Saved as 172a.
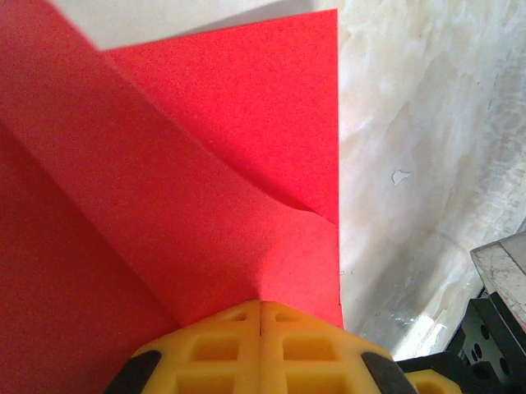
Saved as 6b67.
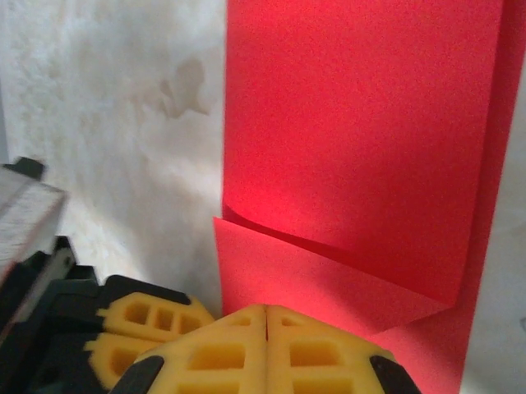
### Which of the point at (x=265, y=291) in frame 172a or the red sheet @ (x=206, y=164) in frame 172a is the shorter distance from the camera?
red sheet @ (x=206, y=164) in frame 172a

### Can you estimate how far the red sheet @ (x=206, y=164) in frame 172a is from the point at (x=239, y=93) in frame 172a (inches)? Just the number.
0.7

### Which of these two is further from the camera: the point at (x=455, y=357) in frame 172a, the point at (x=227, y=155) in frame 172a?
point at (x=455, y=357) in frame 172a

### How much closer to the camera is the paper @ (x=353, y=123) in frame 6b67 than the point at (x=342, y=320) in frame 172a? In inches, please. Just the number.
1.3

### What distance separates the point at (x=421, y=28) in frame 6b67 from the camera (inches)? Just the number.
3.2

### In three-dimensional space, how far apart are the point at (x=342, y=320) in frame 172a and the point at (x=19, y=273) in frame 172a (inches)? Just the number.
4.5

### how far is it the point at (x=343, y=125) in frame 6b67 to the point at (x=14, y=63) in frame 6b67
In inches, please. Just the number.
19.3

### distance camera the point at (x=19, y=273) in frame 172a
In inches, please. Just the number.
2.0

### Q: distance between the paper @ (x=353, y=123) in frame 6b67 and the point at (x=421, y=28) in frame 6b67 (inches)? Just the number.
1.2

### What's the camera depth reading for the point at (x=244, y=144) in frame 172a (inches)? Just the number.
3.0

